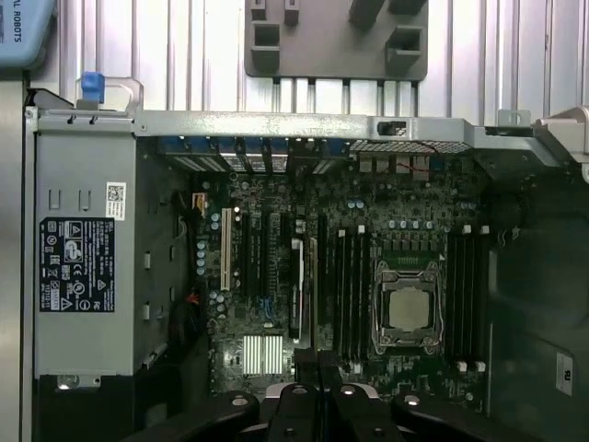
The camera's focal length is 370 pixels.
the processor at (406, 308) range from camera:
15.5 inches
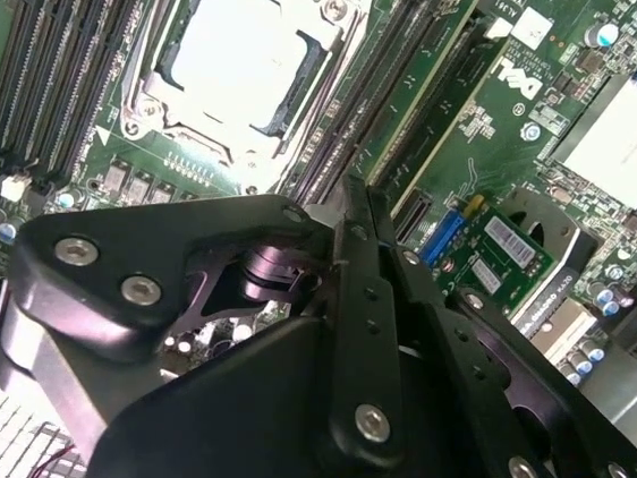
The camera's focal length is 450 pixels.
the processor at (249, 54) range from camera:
6.7 inches
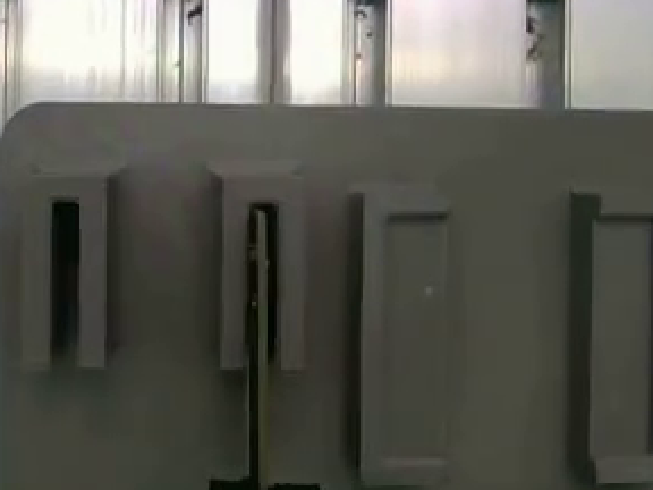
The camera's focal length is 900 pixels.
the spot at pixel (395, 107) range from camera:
7.5 inches
